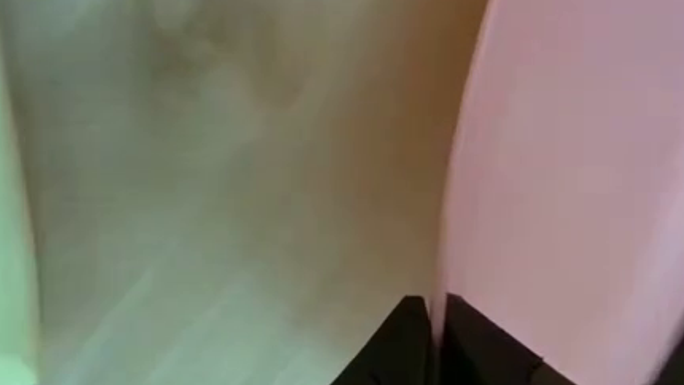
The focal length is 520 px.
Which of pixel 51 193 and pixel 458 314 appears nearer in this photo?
pixel 458 314

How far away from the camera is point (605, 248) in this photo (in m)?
0.193

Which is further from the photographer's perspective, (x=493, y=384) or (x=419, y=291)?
(x=419, y=291)

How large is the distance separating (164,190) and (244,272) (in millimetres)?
34

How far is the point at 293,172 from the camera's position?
0.151 metres

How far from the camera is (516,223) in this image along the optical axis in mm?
163

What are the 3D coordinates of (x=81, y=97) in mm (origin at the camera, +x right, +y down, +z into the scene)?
(-59, -21, 120)

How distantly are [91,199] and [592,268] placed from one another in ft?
0.557

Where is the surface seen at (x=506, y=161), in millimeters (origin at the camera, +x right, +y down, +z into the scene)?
(51, -9, 160)

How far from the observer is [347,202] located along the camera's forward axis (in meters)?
0.163

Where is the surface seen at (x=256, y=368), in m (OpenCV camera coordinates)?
(-0.027, 0.057, 0.163)

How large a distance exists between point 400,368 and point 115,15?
0.100 metres

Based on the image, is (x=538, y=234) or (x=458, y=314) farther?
(x=538, y=234)

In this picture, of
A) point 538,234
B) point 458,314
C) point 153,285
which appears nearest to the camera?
point 458,314

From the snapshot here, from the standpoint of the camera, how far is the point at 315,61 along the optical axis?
14.5cm

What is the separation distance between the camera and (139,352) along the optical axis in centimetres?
14.3

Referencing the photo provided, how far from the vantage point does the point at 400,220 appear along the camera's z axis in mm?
176

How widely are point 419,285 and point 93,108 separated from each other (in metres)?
0.122

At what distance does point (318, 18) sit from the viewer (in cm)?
14.2

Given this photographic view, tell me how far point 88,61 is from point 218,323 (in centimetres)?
7.9

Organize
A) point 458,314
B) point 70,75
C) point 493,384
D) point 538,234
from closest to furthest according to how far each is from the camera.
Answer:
point 493,384 < point 458,314 < point 70,75 < point 538,234

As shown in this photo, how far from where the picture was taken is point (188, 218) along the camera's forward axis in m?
0.140

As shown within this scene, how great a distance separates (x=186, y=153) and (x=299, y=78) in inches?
1.44
